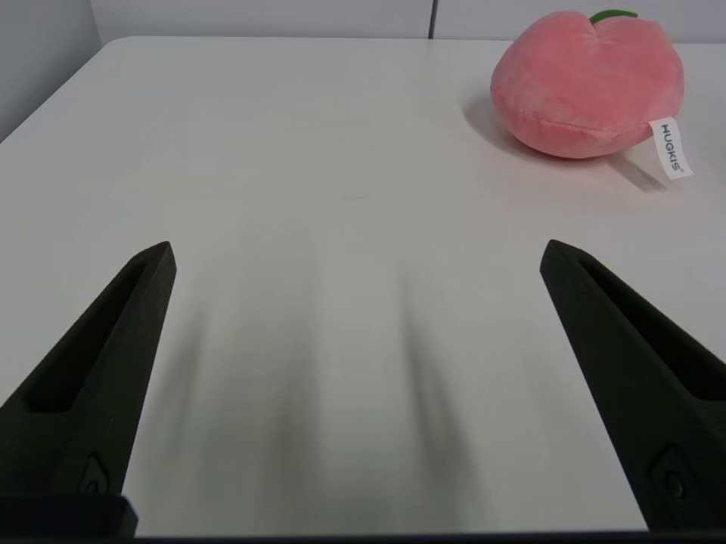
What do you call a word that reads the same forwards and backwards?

A palindrome

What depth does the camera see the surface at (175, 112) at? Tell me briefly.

Measured from the camera, the surface at (175, 112) is 41.0 cm away.

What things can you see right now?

I can see a pink plush peach with a white tag on a white table, plus my two dark gripper fingers.

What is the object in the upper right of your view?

A pink plush peach

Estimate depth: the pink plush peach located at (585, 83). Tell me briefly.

In camera coordinates, the pink plush peach located at (585, 83) has a depth of 32.5 cm.

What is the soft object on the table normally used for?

It is normally used as a toy to cuddle or play with, or as a decoration.

